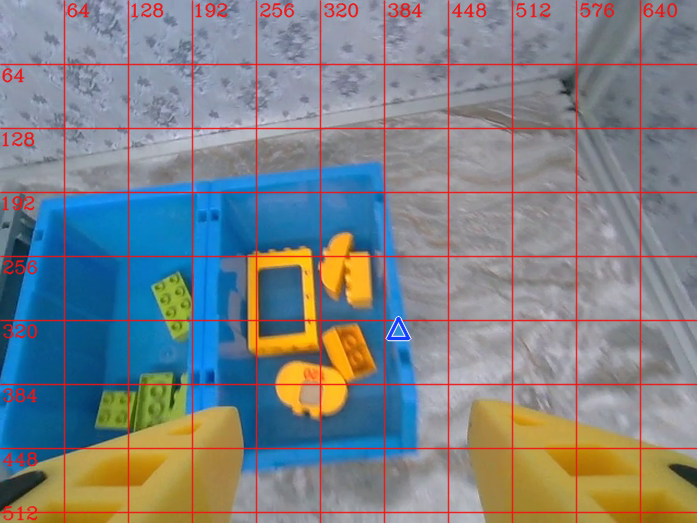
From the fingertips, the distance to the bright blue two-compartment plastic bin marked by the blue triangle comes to 9 inches.
